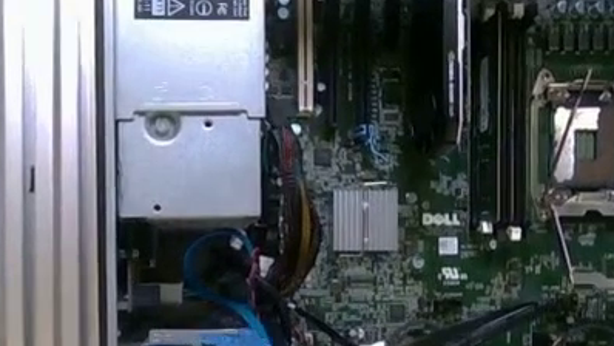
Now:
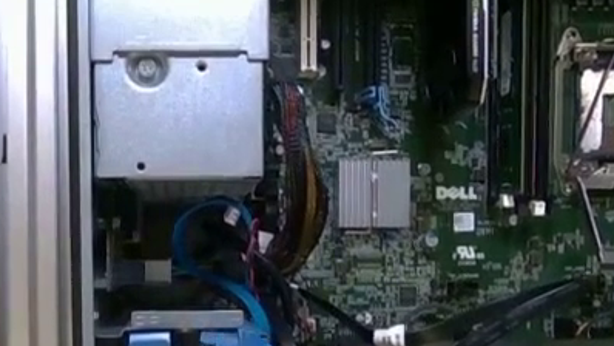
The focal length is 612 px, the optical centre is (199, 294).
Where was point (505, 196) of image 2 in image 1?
[484, 223]
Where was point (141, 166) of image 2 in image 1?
[157, 207]
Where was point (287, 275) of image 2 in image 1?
[286, 295]
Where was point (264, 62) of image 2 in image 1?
[261, 119]
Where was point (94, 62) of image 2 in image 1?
[118, 120]
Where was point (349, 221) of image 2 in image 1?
[343, 245]
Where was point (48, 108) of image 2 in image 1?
[72, 143]
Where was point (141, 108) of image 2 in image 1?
[157, 159]
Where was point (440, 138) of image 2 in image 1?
[426, 169]
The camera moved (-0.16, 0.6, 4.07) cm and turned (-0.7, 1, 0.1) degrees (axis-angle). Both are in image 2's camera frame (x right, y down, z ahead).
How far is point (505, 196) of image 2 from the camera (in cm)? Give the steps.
Match in image 1: (484, 223)
Lens distortion: small
With the camera's turn undone = (484, 223) rotated by (0.7, -1, -0.1) degrees = (471, 216)
Shift in x = 471 - 505 = -34 px
Pixels from centre = 471 - 199 = 272 px
Depth = (focal length * move right - pixels from centre * move ahead) / shift = (612 * (-0.16) - 272 * 4.07) / (-34) = (-97.92 - 1107.04) / (-34) = -1204.96 / (-34) = 35.4 cm
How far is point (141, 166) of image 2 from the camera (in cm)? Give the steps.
Match in image 1: (157, 207)
Lens distortion: small
With the camera's turn undone = (157, 207) rotated by (0.7, -1, -0.1) degrees = (146, 199)
Shift in y = 199 - 166 = 33 px
Pixels from centre = 199 - 294 = -95 px
Depth = (focal length * move down - pixels from centre * move ahead) / shift = (612 * 0.6 - (-95) * 4.07) / 33 = (367.2 - (-386.65)) / 33 = 753.85 / 33 = 22.8 cm
